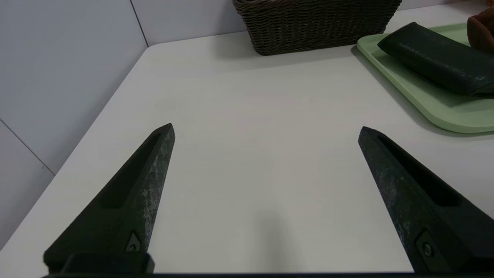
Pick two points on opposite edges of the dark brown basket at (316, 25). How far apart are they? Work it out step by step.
Real size ~ 24.6 cm
Opposite edges: (246, 27), (385, 27)
Size in pixels = 385 - 246 = 139 px
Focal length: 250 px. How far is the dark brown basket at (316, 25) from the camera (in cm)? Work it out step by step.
Distance = focal length * real size / size in pixels = 250 * 24.6 / 139 = 44.2 cm
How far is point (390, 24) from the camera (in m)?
0.501
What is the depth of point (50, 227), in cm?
23.1
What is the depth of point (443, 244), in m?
0.069
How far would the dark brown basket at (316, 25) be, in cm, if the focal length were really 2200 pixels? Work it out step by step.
Distance = focal length * real size / size in pixels = 2200 * 24.6 / 139 = 389.4 cm
